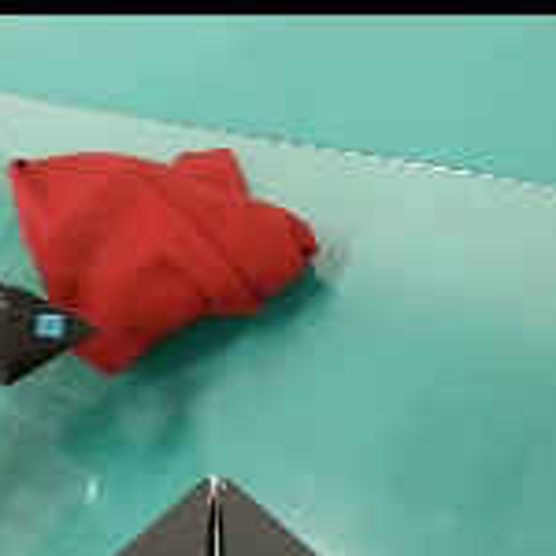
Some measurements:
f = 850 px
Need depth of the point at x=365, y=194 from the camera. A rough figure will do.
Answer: around 63 cm
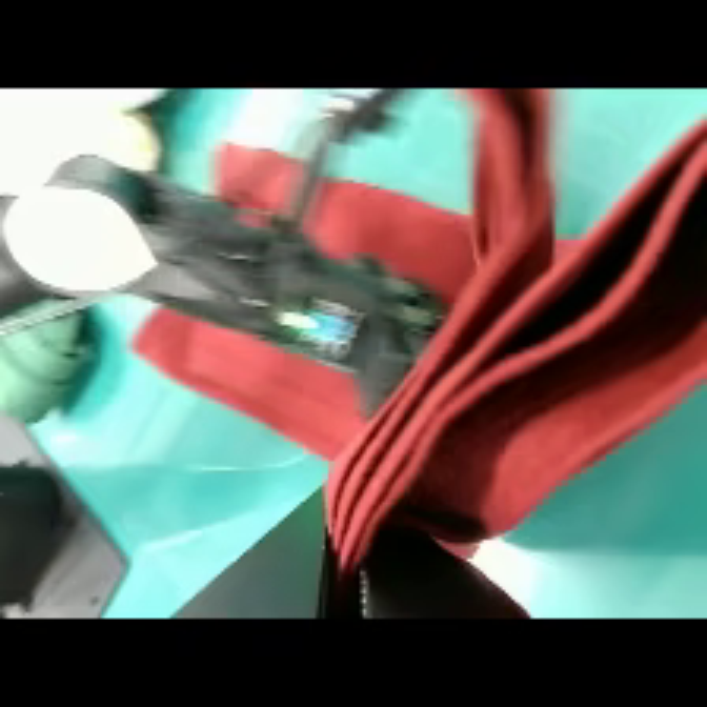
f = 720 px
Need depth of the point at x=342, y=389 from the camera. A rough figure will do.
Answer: around 48 cm
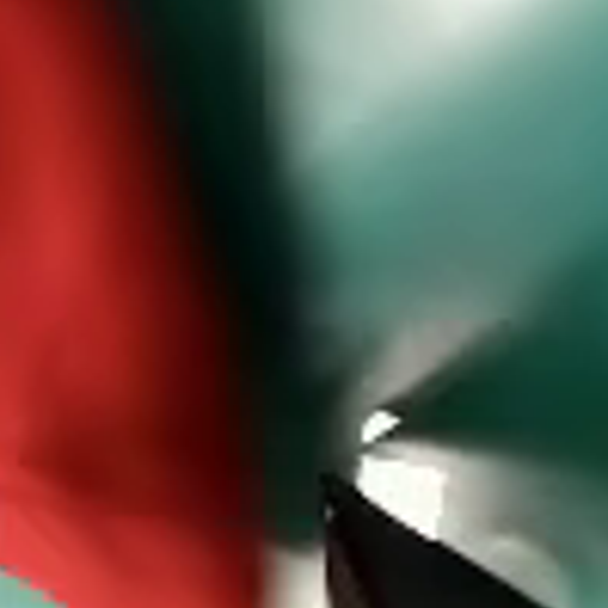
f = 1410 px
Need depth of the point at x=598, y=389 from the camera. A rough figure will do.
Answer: around 14 cm
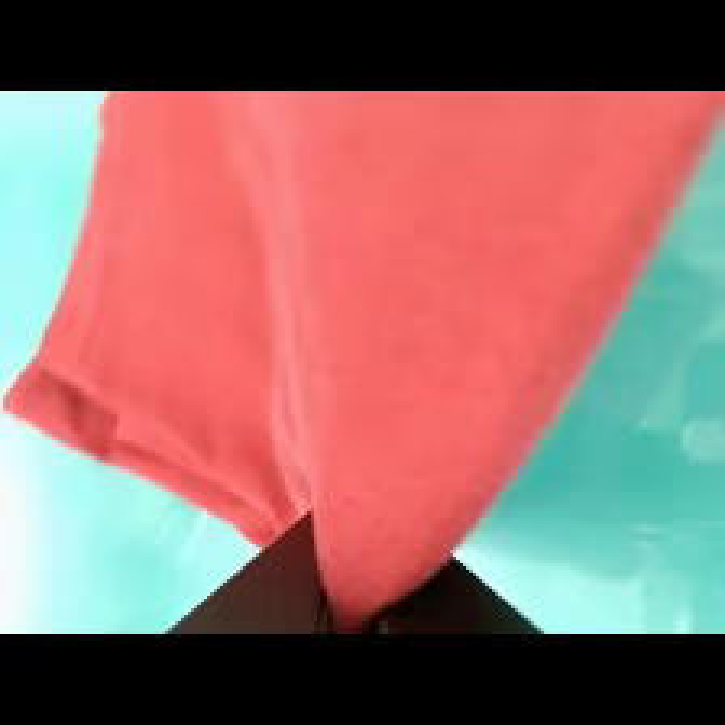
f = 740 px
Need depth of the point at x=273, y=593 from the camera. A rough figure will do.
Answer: around 12 cm
